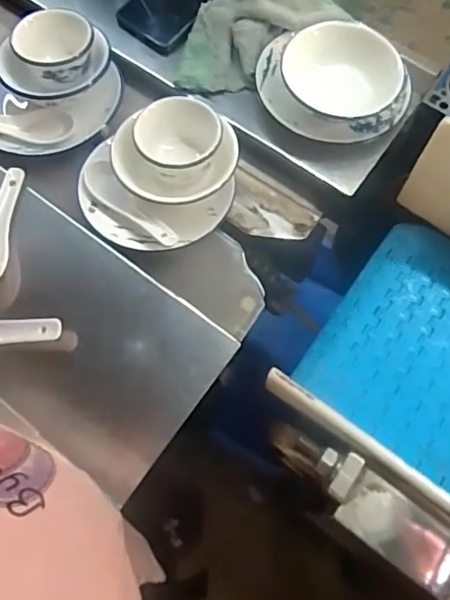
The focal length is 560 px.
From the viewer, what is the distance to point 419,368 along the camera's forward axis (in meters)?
0.453

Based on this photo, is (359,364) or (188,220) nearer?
(359,364)

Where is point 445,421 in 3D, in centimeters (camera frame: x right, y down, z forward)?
(16.9, 9.1, 43.9)

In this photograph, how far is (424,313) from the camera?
464mm

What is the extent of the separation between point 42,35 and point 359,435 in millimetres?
465

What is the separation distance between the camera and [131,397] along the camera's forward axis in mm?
459

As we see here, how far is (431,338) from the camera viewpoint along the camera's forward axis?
45.9 centimetres

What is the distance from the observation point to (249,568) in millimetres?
1123

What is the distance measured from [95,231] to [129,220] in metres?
0.032

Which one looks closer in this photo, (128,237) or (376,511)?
(376,511)

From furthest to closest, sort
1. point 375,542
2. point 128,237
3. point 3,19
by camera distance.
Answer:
point 3,19
point 128,237
point 375,542

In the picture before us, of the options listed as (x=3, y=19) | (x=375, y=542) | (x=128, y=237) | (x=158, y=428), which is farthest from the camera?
(x=3, y=19)

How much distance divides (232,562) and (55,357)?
806 mm

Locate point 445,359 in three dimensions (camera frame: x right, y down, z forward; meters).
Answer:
(0.178, 0.046, 0.455)

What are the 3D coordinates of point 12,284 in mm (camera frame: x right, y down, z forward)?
(-186, -16, 498)

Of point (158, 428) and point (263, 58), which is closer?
point (158, 428)

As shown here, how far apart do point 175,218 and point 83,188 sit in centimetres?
9.0

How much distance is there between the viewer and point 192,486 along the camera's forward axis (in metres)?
1.224

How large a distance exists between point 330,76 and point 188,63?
0.147 metres

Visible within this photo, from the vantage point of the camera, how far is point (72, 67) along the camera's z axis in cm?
52.9

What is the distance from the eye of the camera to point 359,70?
0.500m

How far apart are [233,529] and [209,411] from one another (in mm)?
246

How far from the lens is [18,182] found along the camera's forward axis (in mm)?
509
